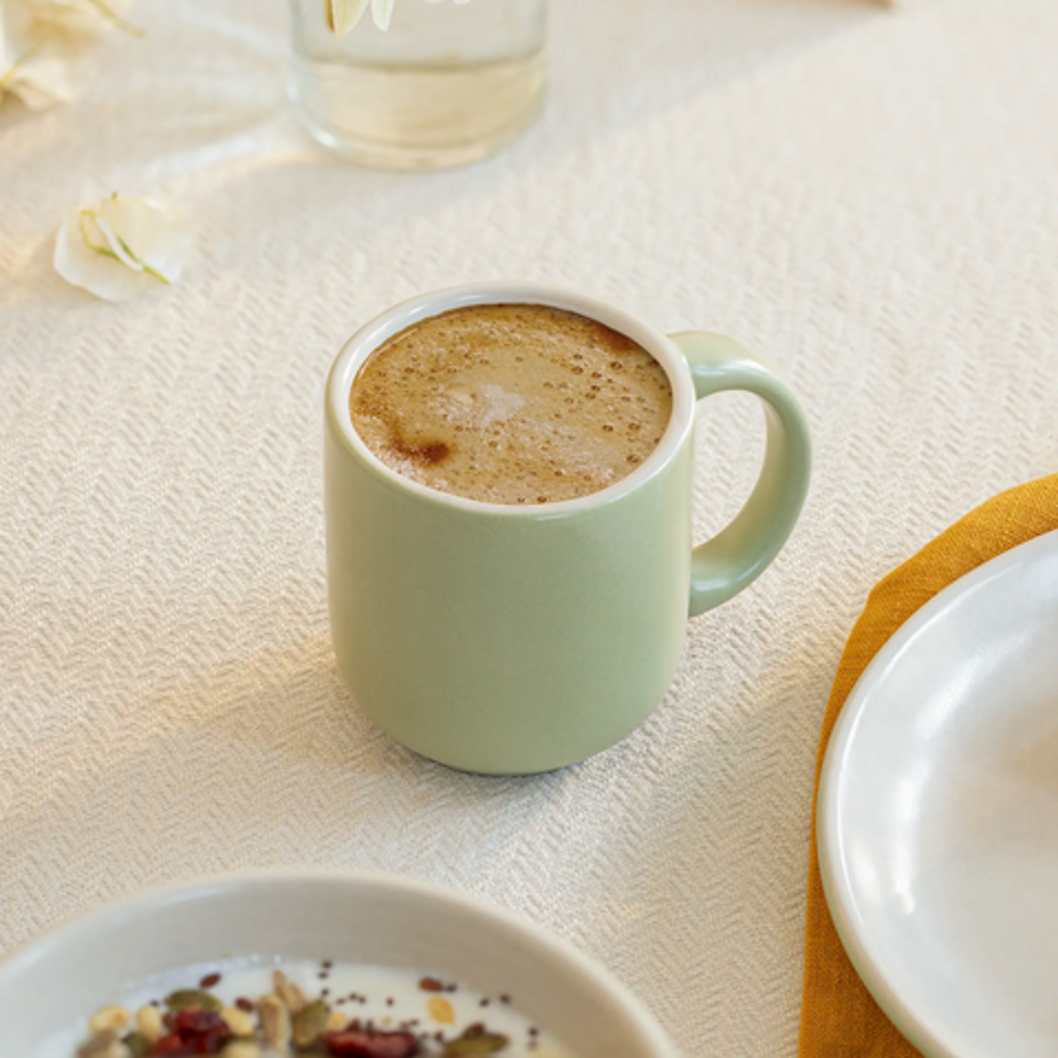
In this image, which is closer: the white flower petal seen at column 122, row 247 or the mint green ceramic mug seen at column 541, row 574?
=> the mint green ceramic mug
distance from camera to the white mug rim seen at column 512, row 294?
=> 54.4 cm
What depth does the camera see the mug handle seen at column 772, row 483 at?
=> 55.9 cm
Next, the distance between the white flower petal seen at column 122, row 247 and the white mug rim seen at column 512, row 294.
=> 20.2 cm
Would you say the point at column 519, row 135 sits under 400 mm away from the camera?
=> no
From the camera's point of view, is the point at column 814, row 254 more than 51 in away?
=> no
